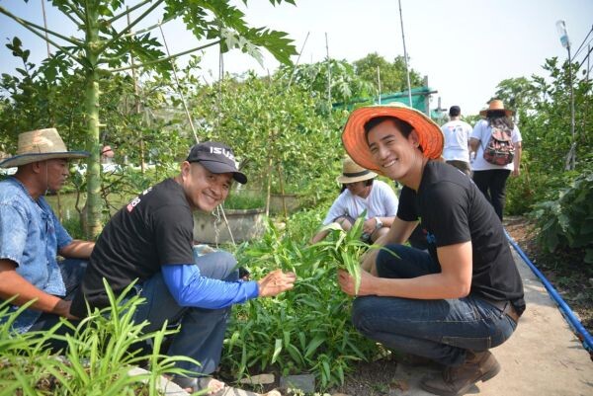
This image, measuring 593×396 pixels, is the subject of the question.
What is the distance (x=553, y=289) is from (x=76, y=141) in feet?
14.9

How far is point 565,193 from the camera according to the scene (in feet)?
12.6

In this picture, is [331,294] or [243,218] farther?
[243,218]

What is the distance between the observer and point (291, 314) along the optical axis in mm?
2576

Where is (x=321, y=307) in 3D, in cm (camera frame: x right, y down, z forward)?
(16, 68, 244)

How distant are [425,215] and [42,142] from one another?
2.23 metres

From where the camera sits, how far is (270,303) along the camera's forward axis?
9.07 ft

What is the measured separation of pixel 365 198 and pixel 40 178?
257 centimetres

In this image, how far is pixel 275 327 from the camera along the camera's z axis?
242 cm

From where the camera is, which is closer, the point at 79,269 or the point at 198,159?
the point at 198,159

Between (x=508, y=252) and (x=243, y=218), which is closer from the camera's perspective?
(x=508, y=252)

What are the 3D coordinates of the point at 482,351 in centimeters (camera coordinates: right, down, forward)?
(100, 82, 211)

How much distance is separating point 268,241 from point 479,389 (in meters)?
1.47

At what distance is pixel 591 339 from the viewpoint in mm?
2574

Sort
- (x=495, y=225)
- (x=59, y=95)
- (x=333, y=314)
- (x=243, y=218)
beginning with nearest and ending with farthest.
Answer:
(x=495, y=225) < (x=333, y=314) < (x=59, y=95) < (x=243, y=218)

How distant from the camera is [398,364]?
7.77 ft

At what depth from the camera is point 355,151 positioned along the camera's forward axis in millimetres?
2602

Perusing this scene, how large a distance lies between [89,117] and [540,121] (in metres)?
7.82

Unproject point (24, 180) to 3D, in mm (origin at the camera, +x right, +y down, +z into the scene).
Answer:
(-1568, -102, 2260)

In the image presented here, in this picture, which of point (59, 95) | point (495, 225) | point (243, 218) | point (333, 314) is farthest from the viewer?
point (243, 218)

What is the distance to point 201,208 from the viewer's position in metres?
2.12

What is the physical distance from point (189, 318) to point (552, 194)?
414cm

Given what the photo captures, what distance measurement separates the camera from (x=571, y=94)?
566 cm
